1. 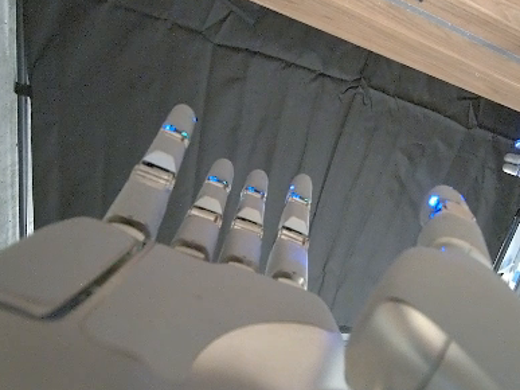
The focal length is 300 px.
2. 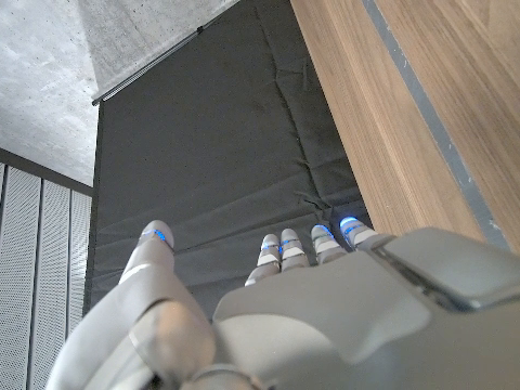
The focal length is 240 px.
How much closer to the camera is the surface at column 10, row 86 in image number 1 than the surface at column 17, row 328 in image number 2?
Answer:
33.1 cm
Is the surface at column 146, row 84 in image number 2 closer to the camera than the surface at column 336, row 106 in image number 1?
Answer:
No
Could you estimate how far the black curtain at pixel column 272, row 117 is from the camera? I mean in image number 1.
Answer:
Roughly 80.5 cm
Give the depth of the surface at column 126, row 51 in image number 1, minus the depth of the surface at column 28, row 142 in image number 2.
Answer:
-46.4 cm
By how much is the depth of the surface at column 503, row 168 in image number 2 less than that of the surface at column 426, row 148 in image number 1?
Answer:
70.3 cm
